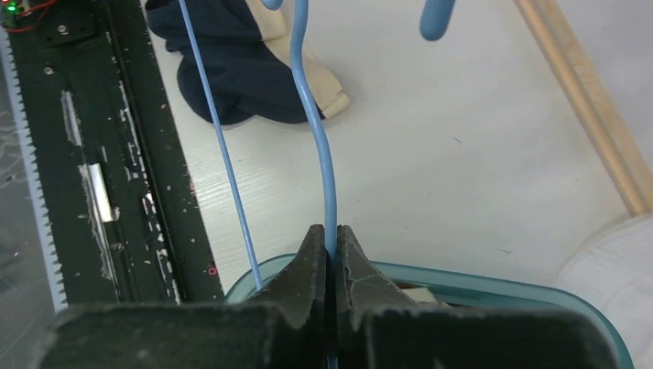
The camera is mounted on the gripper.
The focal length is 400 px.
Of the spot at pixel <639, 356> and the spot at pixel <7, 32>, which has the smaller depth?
The spot at pixel <639, 356>
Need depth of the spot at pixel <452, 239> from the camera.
0.440m
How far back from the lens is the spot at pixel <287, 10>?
0.496m
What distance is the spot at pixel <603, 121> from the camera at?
0.433m
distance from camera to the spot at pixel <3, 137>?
0.463m
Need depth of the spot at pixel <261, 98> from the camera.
0.442m
